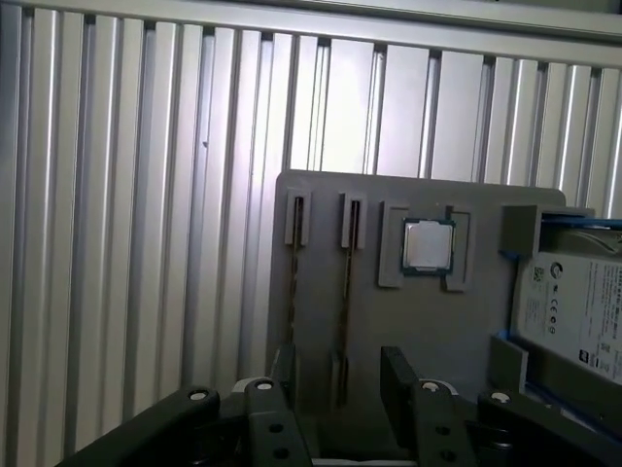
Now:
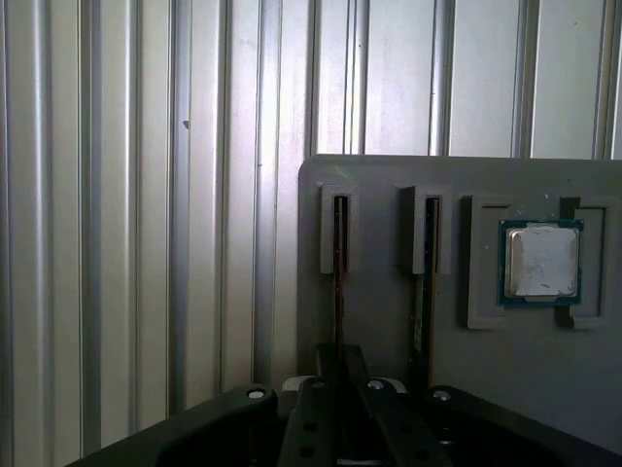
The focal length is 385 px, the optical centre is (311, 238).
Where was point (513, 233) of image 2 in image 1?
[409, 226]
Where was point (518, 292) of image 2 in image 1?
[411, 264]
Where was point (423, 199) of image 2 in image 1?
[349, 201]
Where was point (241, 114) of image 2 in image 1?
[241, 140]
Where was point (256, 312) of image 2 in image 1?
[244, 270]
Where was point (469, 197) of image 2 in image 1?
[383, 202]
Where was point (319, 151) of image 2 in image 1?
[291, 167]
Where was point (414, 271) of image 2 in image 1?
[342, 245]
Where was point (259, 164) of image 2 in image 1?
[251, 173]
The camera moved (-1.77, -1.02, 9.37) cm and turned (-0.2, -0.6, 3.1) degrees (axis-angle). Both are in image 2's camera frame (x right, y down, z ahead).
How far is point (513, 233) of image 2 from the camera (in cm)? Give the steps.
Same point in image 1: (409, 226)
Lens distortion: small
Without the rotation = (409, 226) rotated by (0.2, 0.6, -3.1) degrees = (412, 219)
Shift in x = 412 − 513 = -101 px
Pixels from centre = 412 − 311 = 101 px
Depth = (focal length × move right − pixels from centre × move ahead) ÷ shift = (385 × (-1.77) − 101 × 9.37) ÷ (-101) = (-681.45 − 946.37) ÷ (-101) = -1627.82 ÷ (-101) = 16.1 cm
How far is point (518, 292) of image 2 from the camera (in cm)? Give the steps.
Same point in image 1: (411, 264)
Lens distortion: small
Without the rotation = (411, 264) rotated by (0.2, 0.6, -3.1) degrees = (417, 257)
Shift in x = 417 − 518 = -101 px
Pixels from centre = 417 − 311 = 106 px
Depth = (focal length × move right − pixels from centre × move ahead) ÷ shift = (385 × (-1.77) − 106 × 9.37) ÷ (-101) = (-681.45 − 993.22) ÷ (-101) = -1674.67 ÷ (-101) = 16.6 cm
